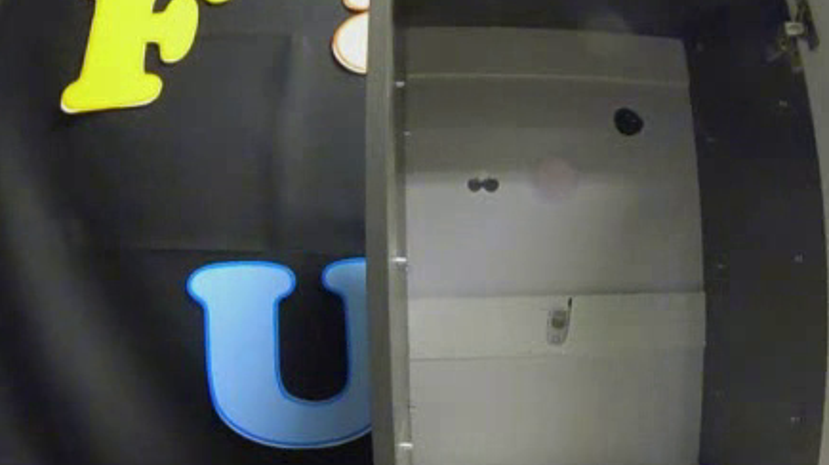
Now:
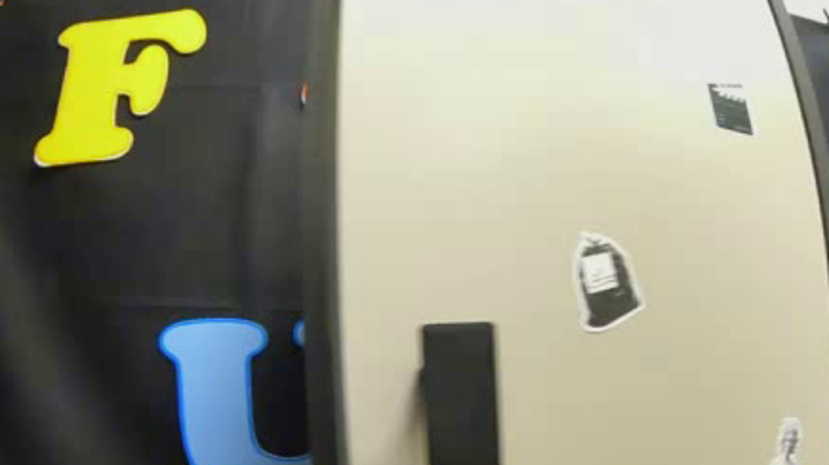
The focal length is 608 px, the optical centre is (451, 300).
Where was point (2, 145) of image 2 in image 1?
[27, 93]
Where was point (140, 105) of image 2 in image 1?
[169, 53]
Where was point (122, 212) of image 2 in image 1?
[150, 157]
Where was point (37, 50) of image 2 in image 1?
[62, 0]
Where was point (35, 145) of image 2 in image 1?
[61, 93]
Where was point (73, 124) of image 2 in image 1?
[100, 72]
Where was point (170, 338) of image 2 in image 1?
[198, 282]
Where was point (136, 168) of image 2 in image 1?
[164, 114]
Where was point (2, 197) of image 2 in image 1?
[27, 144]
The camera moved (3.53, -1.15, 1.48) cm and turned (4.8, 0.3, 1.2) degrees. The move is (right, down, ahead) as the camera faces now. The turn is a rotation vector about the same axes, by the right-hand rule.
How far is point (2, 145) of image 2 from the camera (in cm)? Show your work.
In image 1: (27, 93)
Lens distortion: too large to triangulate
Depth by eye ≈ 79.7 cm
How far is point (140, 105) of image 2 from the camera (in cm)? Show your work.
In image 1: (169, 53)
Lens distortion: too large to triangulate
Depth by eye ≈ 84.2 cm
